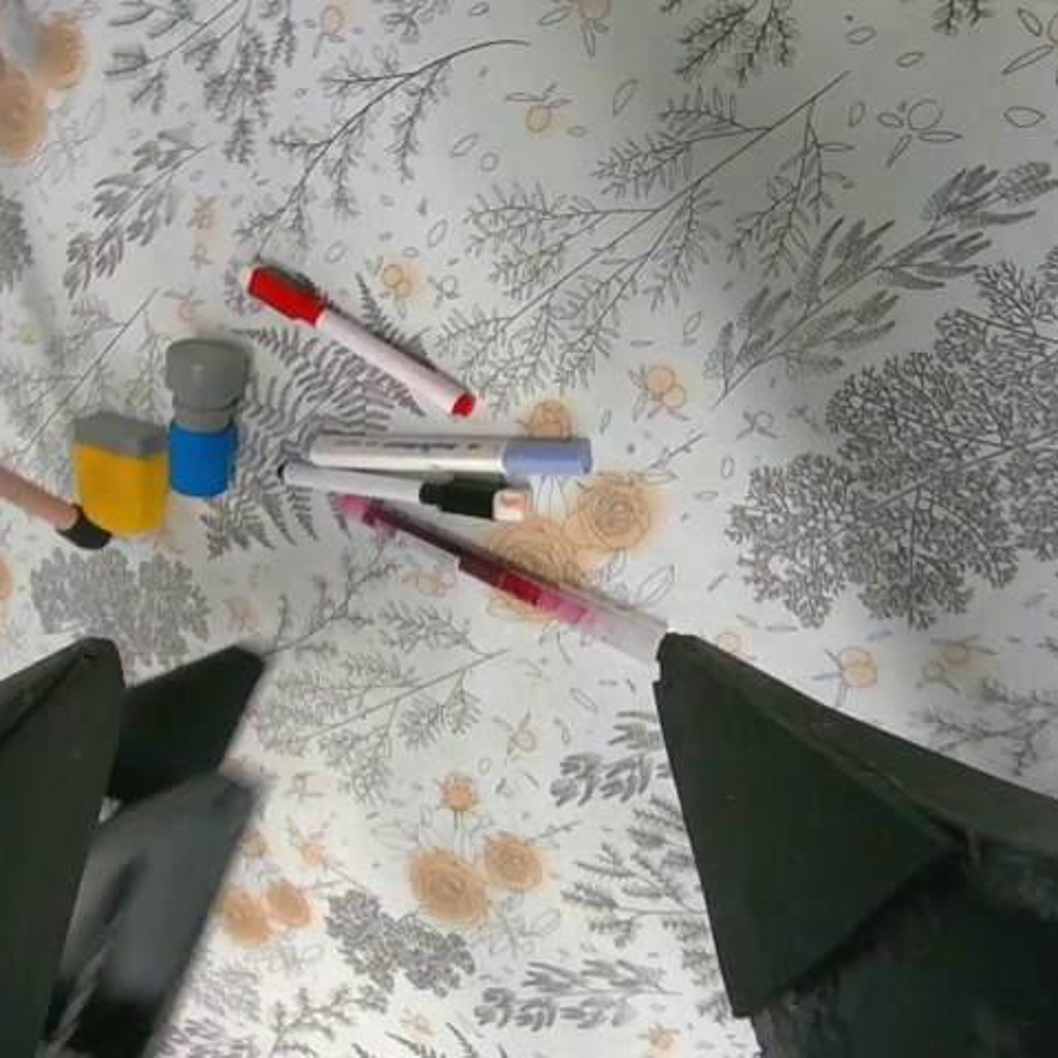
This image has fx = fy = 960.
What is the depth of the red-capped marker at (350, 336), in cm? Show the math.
True size ≈ 10.6 cm
Opposite edges: (250, 275), (472, 410)
Apparent size = √((472 − 250)² + (410 − 275)²) = 260 px
Depth = focal length × true size / apparent size = 960 × 10.6 / 260 = 39.1 cm
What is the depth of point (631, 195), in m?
0.314
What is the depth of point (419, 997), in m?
0.481
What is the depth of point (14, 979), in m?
0.107
